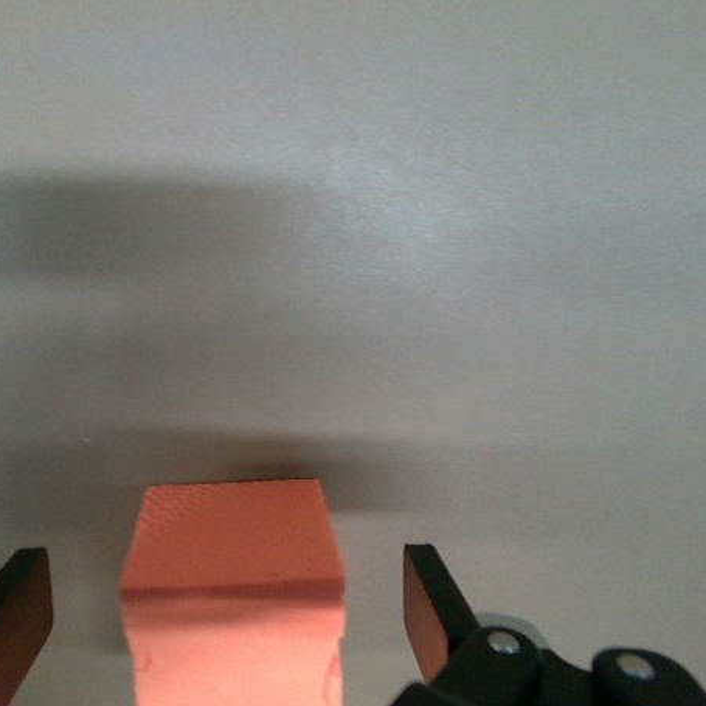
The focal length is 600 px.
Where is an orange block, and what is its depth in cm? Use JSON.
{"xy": [231, 585], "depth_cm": 15.2}
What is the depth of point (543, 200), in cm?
19.6
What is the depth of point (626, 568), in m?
0.226
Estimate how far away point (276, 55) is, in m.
0.183
